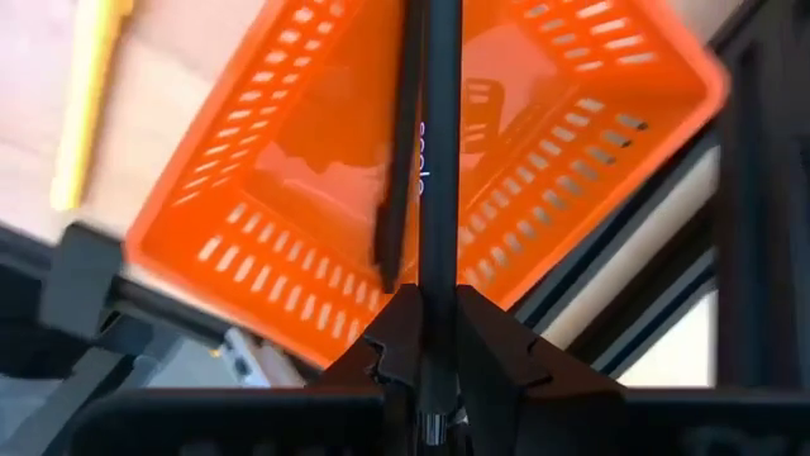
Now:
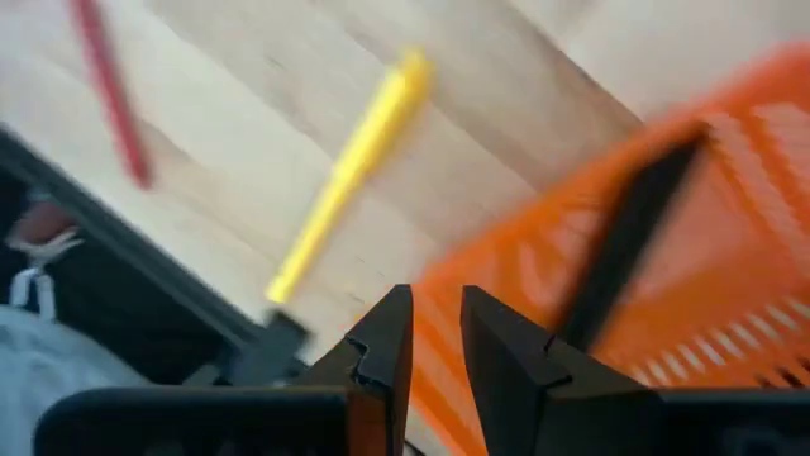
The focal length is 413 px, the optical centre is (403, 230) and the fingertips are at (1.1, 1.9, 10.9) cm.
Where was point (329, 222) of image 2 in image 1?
[98, 86]
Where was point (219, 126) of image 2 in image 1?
out of view
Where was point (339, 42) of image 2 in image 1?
out of view
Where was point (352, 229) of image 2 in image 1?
[126, 94]
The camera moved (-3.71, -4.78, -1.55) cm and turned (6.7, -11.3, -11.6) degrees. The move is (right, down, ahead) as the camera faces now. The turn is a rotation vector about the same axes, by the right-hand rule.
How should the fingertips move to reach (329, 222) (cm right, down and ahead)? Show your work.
In image 1: (98, 86)
Lens distortion: small
Without the rotation = (98, 86) rotated by (-6.7, 11.3, 11.6) degrees = (241, 108)
Parallax in y = 108 - 222 = -114 px
Pixels from centre = 108 - 230 = -122 px
Depth = (focal length · move down - pixels from centre · move ahead) / parallax = (413 · (-4.78) - (-122) · (-1.55)) / (-114) = (-1974.14 - 189.1) / (-114) = -2163.24 / (-114) = 19.0 cm
Right of the camera = (x - centre x) · depth / focal length = (329 - 403) · 19.0 / 413 = -3.4 cm
Down from the camera = (y - centre y) · depth / focal length = (222 - 230) · 19.0 / 413 = -0.4 cm
From the fingertips = (right, down, depth) - fingertips = (-3.4, -0.4, 19.0) - (1.1, 1.9, 10.9) = (-4.5, -2.3, 8.1) cm
If I closed now, would that point be between the fingertips? no
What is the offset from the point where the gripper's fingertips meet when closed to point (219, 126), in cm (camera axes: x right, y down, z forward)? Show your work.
In image 1: out of view, so can't triangulate
Depth by eye ≈ 19.0 cm
Right of the camera = (x - centre x) · depth / focal length = (219 - 403) · 19.0 / 413 = -8.5 cm
Down from the camera = (y - centre y) · depth / focal length = (126 - 230) · 19.0 / 413 = -4.8 cm
From the fingertips = (right, down, depth) - fingertips = (-8.5, -4.8, 19.0) - (1.1, 1.9, 10.9) = (-9.6, -6.7, 8.1) cm
If I closed now, would that point be between the fingertips? no
